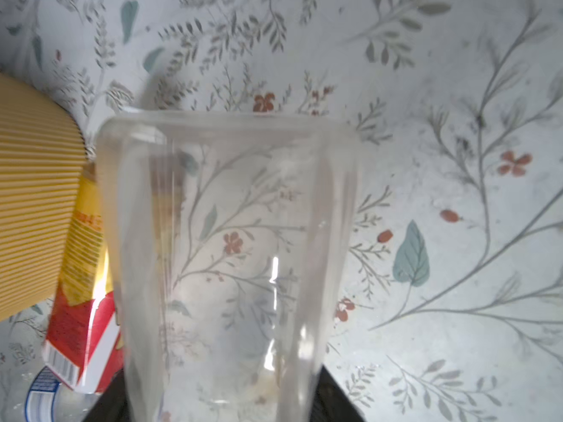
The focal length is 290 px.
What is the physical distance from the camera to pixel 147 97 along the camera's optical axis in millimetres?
205

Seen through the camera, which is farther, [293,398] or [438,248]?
[438,248]

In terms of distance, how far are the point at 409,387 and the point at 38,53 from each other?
1.267ft

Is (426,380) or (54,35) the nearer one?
(426,380)

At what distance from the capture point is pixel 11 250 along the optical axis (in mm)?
183

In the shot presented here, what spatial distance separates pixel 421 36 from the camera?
0.16 metres

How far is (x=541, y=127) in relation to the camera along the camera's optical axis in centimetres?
15.2

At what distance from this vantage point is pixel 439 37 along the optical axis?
0.514 feet

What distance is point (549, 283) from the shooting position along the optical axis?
0.16 m

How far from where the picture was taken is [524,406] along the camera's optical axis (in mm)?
168

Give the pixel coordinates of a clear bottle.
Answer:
[228, 240]

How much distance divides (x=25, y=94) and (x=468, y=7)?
0.999 feet

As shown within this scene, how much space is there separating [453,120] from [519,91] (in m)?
0.03

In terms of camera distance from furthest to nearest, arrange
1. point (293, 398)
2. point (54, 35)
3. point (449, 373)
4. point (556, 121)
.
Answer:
point (54, 35) > point (449, 373) > point (556, 121) > point (293, 398)

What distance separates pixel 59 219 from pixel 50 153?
0.182ft

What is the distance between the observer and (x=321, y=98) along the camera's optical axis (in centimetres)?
17.4

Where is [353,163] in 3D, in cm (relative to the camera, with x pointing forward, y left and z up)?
(17.4, -3.9, 2.6)

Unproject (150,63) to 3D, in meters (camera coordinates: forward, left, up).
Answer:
(0.201, 0.101, 0.107)
